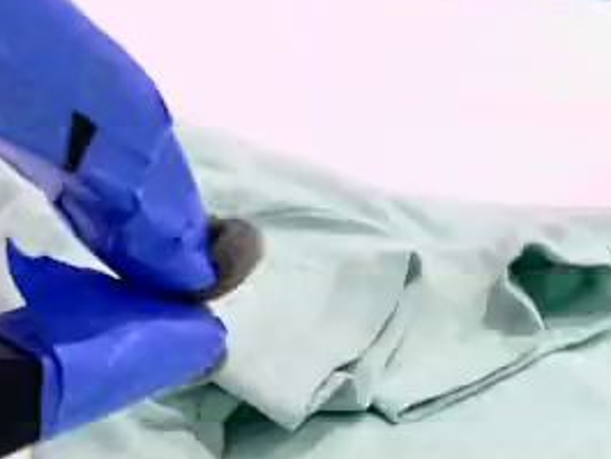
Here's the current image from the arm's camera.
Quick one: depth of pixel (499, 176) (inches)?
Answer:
10.4 in.
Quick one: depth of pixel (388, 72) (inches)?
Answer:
14.4 in.
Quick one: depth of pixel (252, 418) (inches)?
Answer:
6.2 in.
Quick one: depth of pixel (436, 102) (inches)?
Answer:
13.0 in.
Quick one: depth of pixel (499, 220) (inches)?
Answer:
8.5 in.
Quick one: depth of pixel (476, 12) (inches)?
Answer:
17.4 in.
